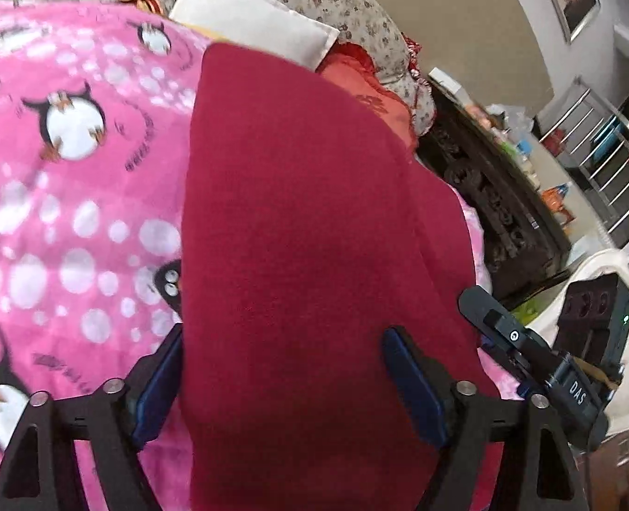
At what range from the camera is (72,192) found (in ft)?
0.28

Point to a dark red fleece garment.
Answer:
[302, 251]

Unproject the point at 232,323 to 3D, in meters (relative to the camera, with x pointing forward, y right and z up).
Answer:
(0.093, -0.028, -0.023)

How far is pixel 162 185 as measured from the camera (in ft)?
0.38

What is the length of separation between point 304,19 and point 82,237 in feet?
2.38

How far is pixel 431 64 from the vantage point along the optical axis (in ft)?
3.61

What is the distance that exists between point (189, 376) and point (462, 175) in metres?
1.20

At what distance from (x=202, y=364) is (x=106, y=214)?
0.07m

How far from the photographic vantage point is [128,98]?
0.12m

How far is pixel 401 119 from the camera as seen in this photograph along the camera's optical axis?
752 millimetres

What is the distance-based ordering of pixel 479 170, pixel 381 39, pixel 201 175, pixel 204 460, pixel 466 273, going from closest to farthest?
pixel 204 460 → pixel 201 175 → pixel 466 273 → pixel 381 39 → pixel 479 170

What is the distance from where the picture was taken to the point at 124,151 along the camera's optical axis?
10.3cm

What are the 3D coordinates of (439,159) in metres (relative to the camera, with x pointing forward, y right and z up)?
(1.105, 0.546, 0.409)

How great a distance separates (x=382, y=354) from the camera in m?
0.11

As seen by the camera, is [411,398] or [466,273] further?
[466,273]

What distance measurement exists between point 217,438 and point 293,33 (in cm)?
71.6

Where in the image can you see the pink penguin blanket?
(36, 214)

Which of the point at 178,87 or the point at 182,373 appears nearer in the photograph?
the point at 182,373

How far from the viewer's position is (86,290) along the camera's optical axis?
8.8 cm
